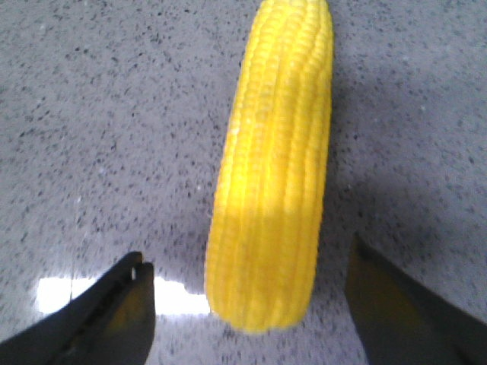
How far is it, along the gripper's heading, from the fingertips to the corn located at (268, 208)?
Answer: Approximately 46 millimeters.
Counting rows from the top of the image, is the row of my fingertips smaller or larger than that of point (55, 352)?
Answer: Smaller.
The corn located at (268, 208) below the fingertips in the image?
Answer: No.
